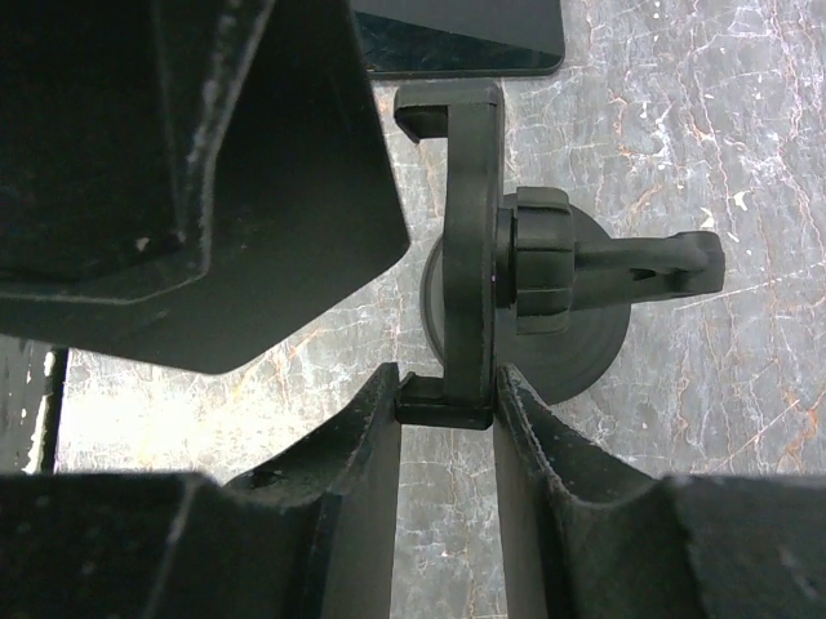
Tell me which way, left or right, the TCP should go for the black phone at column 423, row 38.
Pretty sure it's left.
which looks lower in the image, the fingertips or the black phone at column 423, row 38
In the image, the fingertips appear lower than the black phone at column 423, row 38.
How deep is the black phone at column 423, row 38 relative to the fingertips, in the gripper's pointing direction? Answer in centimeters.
About 21.8 centimeters along the axis.
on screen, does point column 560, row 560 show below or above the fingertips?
Point column 560, row 560 appears below the fingertips in the shot.
